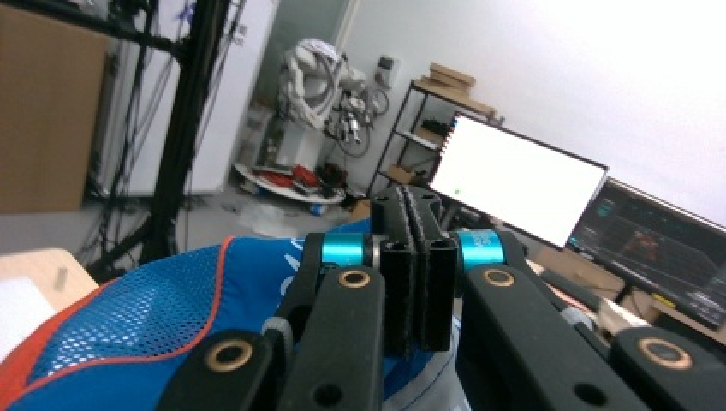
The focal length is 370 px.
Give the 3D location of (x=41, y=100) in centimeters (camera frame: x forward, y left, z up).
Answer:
(158.4, 137.6, 44.9)

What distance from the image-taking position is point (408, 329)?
0.089 m

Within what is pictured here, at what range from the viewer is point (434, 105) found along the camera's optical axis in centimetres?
328.5

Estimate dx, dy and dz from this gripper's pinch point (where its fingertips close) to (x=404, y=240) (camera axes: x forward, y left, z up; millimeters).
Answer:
(-22, -1, -2)

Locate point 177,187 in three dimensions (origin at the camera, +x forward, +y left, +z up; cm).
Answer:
(140.6, 70.4, 6.6)

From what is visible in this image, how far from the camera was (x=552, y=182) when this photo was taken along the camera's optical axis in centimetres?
146.1

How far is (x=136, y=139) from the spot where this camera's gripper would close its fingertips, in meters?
1.396

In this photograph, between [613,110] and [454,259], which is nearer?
[454,259]

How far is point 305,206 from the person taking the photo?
3112 millimetres

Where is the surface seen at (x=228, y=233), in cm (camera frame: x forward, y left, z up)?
(228.3, 82.4, -17.8)

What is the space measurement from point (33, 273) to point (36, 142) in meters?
1.377

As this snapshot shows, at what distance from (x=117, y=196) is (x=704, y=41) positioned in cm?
329.2

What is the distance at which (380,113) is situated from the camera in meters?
3.468

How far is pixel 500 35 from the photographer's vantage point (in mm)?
2918

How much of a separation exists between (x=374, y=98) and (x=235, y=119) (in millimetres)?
1485

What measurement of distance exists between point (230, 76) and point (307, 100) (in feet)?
2.628

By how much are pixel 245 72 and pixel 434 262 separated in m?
2.417

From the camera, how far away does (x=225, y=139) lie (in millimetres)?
2367

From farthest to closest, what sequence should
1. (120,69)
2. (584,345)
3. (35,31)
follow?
(120,69)
(35,31)
(584,345)

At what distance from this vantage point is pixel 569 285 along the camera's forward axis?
1550 millimetres

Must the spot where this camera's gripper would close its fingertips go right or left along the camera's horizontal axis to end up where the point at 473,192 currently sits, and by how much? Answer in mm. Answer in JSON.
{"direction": "right", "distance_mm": 463}

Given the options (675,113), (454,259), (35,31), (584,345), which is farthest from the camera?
(675,113)

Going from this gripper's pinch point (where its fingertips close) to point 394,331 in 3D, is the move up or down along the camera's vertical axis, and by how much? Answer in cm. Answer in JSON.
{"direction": "down", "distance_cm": 2.3}

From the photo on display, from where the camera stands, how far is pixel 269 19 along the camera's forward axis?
2.198 metres

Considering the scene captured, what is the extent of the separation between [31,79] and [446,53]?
108.07 inches

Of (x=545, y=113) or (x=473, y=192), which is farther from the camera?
(x=545, y=113)

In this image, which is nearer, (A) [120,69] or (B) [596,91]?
(A) [120,69]
